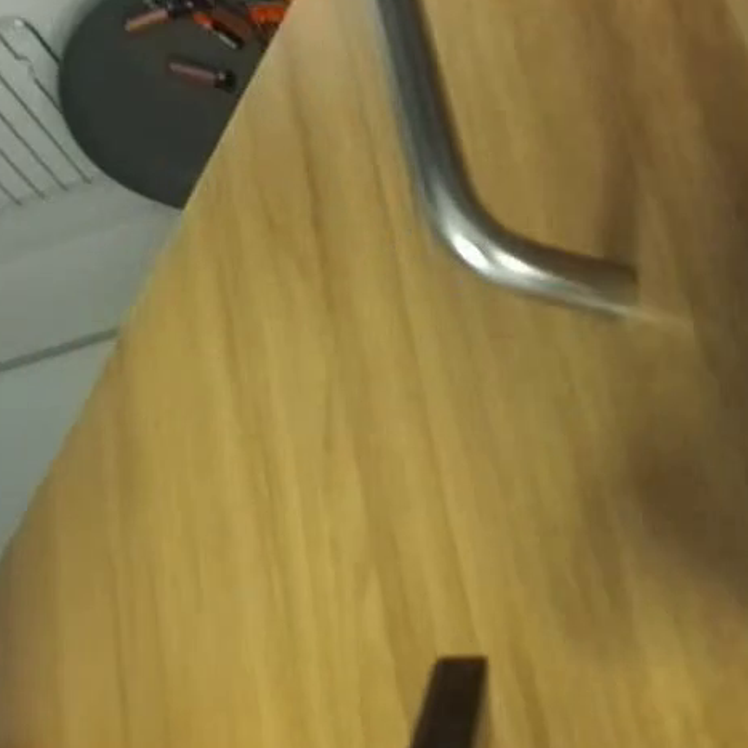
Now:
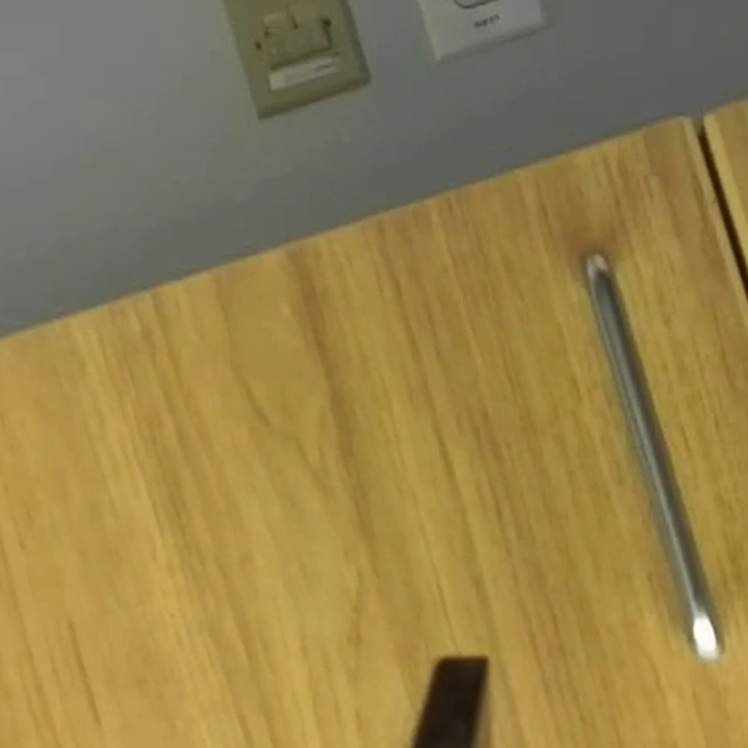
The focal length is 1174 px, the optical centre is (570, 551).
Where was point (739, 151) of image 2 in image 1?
out of view
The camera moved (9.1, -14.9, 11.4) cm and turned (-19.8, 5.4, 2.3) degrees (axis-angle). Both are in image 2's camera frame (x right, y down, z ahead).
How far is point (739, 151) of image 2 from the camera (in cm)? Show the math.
Same point in image 1: out of view, so can't triangulate
Depth ≈ 31.4 cm
